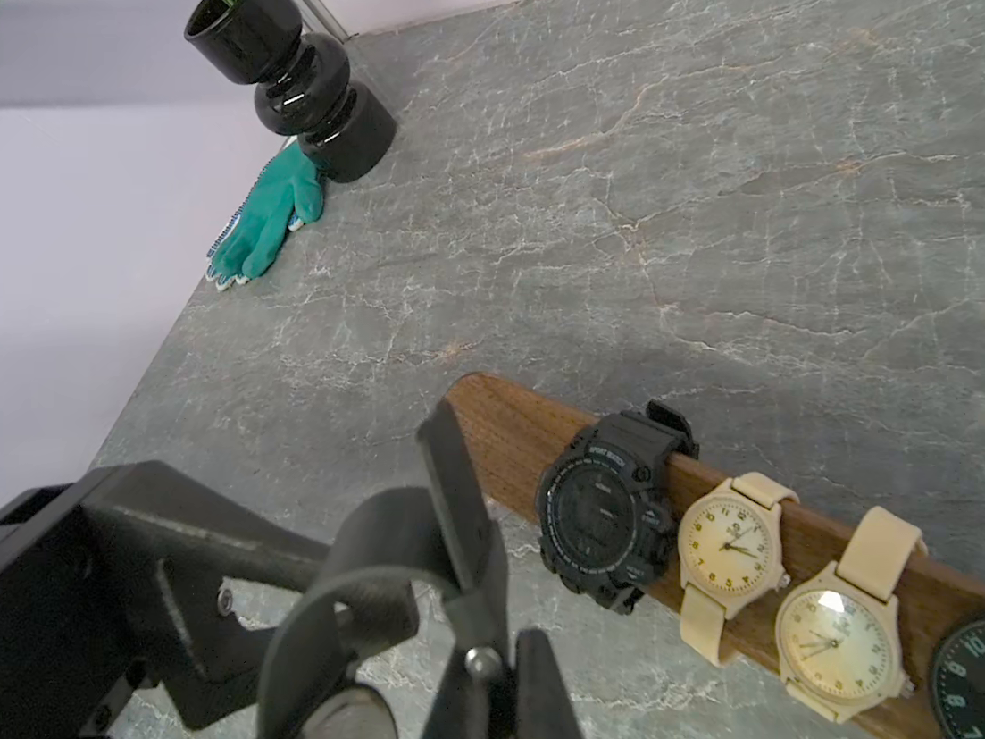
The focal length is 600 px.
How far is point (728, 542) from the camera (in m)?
0.197
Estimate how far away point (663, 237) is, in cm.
38.0
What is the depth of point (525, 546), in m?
0.331
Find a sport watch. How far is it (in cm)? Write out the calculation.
Location: (605, 514)
Edge pixels: (539, 486), (672, 515)
Apparent size = √((672 − 539)² + (515 − 486)²) = 136 px
Real size ≈ 5.1 cm
Depth = focal length × real size ÷ apparent size = 600 × 5.1 ÷ 136 = 22.5 cm
